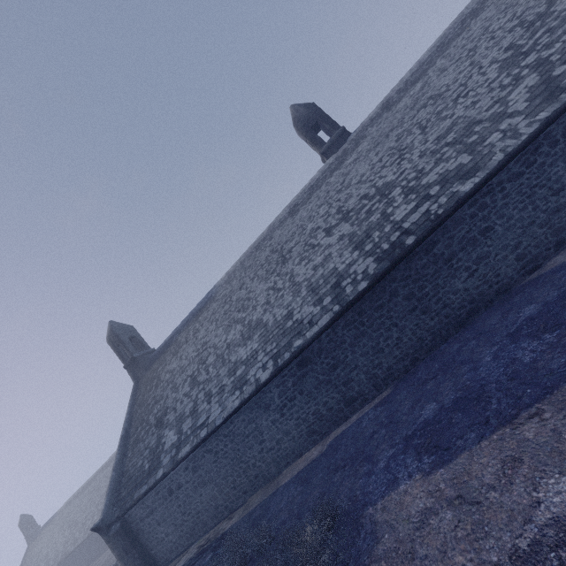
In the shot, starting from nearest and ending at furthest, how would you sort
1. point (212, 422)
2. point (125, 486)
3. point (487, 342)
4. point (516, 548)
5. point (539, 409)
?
1. point (516, 548)
2. point (539, 409)
3. point (487, 342)
4. point (212, 422)
5. point (125, 486)

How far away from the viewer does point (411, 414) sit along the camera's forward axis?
6.91 meters

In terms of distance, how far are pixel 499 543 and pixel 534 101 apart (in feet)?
35.4

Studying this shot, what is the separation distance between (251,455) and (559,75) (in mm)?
15704

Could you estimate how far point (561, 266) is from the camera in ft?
23.5

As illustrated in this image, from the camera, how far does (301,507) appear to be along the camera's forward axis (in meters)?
7.35

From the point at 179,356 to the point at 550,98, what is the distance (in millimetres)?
18470

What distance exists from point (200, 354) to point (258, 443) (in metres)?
5.83

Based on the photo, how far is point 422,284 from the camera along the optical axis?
8.86 meters

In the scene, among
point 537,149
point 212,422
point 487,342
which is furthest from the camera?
point 212,422

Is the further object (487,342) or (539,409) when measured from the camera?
(487,342)

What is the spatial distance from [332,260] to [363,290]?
227 centimetres

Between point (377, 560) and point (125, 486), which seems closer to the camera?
point (377, 560)

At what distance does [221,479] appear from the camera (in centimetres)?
1126

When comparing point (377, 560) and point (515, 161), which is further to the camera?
point (515, 161)

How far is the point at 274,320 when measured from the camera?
11.8 m

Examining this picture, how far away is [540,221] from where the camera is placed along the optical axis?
7926 millimetres

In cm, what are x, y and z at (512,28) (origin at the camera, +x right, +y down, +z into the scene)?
(860, -952, 1060)

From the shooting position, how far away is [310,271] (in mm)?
11656

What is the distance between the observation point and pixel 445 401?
6293 millimetres

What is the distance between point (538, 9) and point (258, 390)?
17011mm

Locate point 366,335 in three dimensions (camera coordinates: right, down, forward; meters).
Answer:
(2.78, 1.75, 9.41)

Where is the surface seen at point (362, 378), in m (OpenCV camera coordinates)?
(2.66, 3.20, 9.52)
